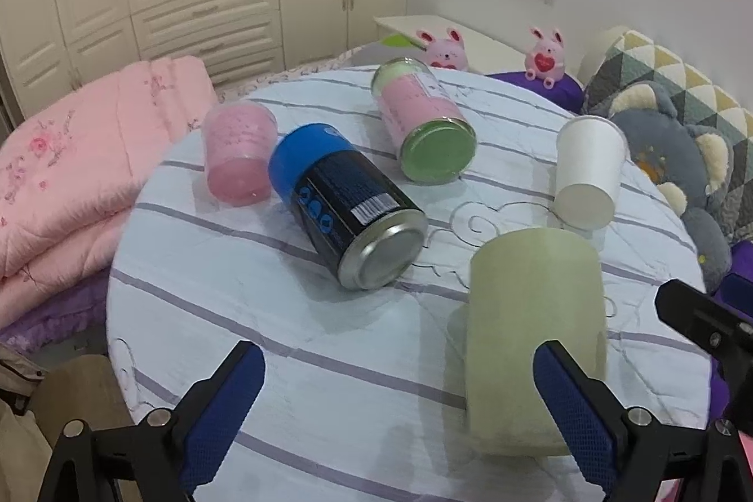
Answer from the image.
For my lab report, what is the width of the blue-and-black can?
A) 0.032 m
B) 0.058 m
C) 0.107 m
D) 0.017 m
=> B
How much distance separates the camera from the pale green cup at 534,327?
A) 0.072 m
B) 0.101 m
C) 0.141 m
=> C
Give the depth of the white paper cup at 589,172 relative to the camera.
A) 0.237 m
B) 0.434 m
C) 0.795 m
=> A
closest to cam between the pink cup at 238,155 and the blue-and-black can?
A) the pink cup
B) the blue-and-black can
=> B
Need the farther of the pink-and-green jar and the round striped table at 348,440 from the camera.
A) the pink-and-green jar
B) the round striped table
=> A
